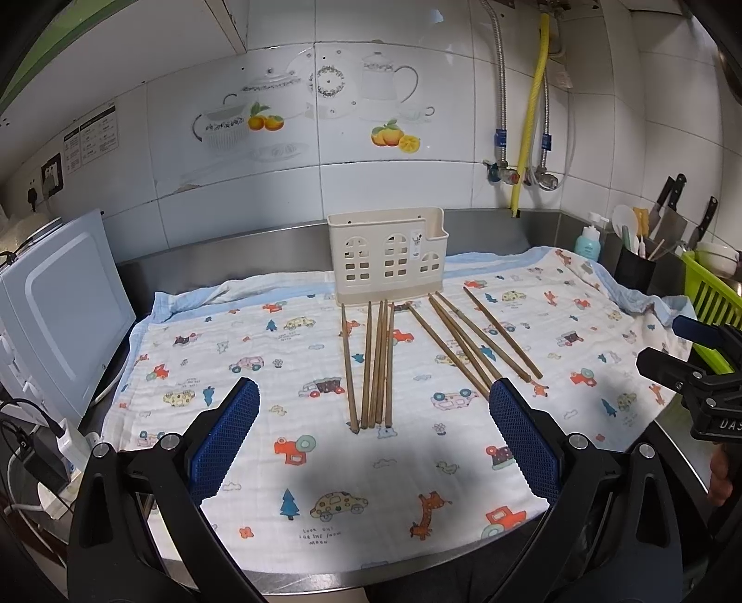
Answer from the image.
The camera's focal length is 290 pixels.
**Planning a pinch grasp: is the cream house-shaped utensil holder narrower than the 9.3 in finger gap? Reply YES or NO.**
YES

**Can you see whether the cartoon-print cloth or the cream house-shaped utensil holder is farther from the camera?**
the cream house-shaped utensil holder

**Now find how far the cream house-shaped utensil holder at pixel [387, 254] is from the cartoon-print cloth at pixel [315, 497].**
about 13.7 in

